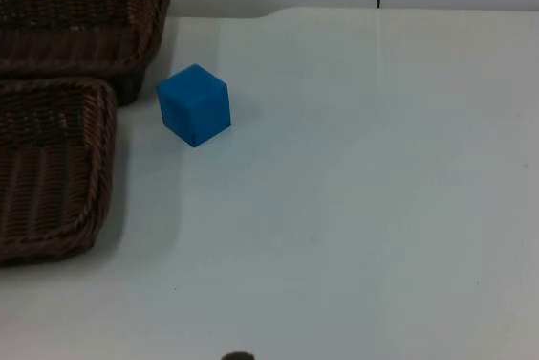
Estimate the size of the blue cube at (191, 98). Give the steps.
Actual size ≈ 6.8 cm
Opposite edges: (176, 73), (214, 135)
Size in pixels = sqrt((214 - 176)^2 + (135 - 73)^2) = 73 px
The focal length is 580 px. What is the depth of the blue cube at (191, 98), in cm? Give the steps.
Distance from the camera = focal length * actual size / size in pixels = 580 * 6.8 / 73 = 54.0 cm
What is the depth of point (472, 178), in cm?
54.0
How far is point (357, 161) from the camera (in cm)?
55.6
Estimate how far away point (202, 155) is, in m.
0.563
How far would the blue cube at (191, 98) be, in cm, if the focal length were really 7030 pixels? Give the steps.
Distance from the camera = focal length * actual size / size in pixels = 7030 * 6.8 / 73 = 654.8 cm
